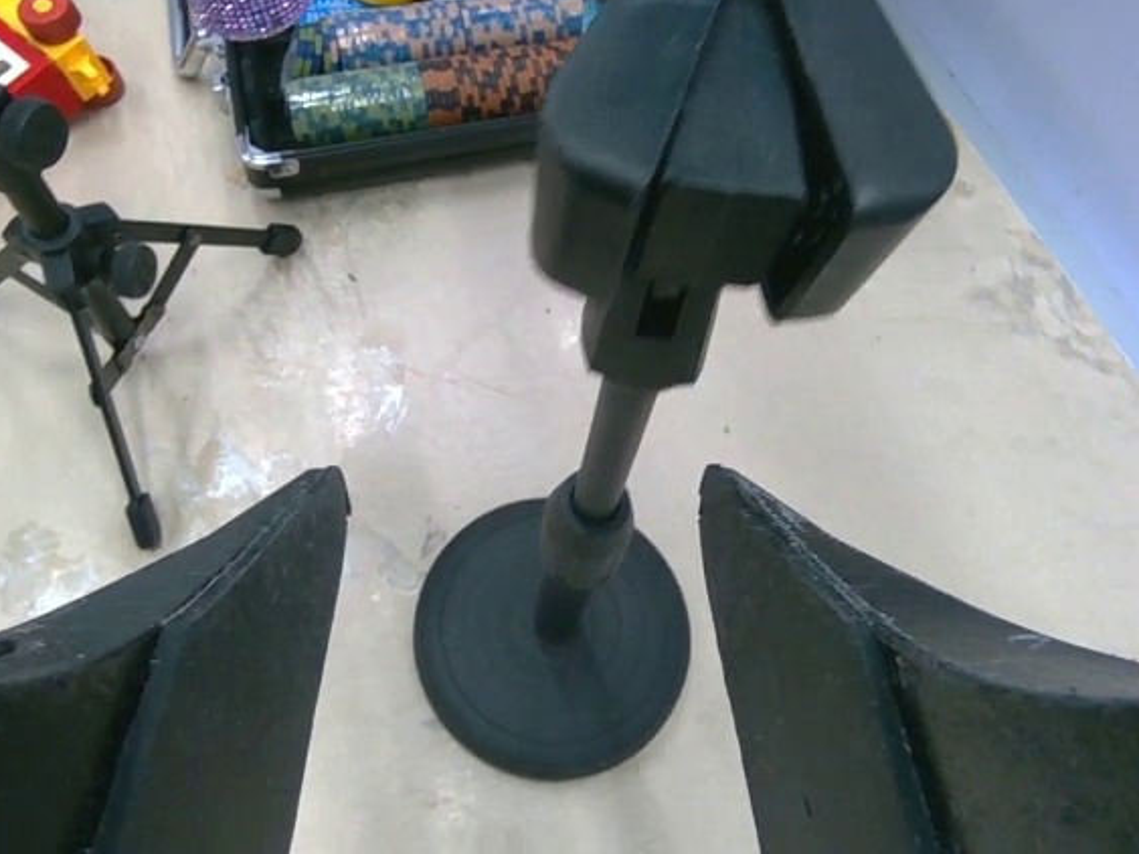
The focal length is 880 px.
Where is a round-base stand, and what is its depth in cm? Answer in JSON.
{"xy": [555, 707], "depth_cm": 32.6}
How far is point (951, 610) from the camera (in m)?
0.089
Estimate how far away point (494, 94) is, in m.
0.444
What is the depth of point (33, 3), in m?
0.429
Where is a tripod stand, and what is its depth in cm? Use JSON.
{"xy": [77, 241], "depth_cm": 31.3}
